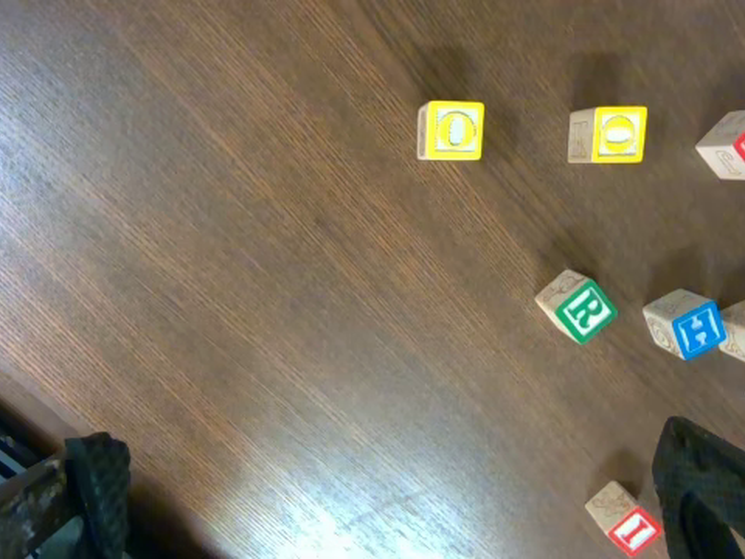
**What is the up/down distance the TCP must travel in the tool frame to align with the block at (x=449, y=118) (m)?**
0.031 up

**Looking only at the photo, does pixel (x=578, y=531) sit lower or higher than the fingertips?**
lower

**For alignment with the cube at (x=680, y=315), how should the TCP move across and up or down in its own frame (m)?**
0.188 to the right, then 0.083 down

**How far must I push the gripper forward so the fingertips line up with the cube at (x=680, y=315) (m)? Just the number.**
0.197

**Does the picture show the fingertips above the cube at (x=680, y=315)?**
no

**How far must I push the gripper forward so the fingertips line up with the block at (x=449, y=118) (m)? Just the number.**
0.209

